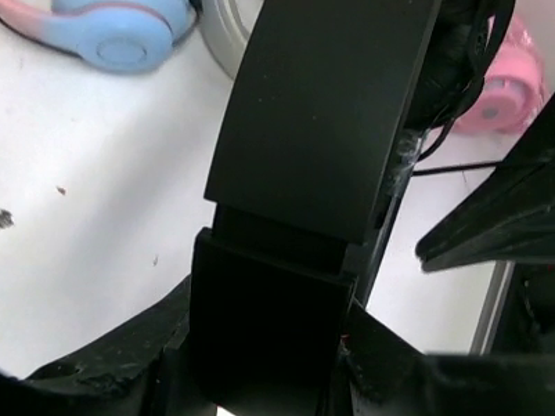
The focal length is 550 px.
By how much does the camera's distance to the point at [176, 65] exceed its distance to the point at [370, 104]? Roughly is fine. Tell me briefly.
0.36 metres.
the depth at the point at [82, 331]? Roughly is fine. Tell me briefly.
0.34 metres or so.
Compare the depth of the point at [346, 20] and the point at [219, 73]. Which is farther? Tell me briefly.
The more distant is the point at [219, 73].
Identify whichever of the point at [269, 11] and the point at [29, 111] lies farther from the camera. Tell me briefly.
I'd go with the point at [29, 111].
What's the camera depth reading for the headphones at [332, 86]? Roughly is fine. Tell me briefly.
Depth: 0.07 metres.
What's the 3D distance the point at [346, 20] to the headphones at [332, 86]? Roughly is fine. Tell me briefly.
Best guess: 0.01 metres.
